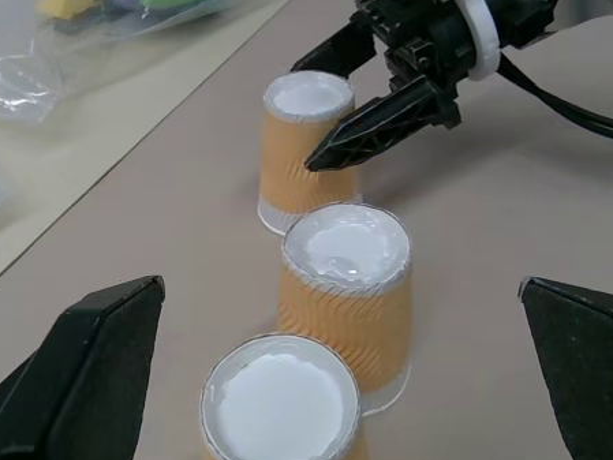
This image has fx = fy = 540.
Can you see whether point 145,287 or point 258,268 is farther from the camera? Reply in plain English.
I think point 258,268.

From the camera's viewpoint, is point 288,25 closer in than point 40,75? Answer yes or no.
No.

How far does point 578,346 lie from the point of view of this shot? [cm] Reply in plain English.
8.3 cm from the camera.

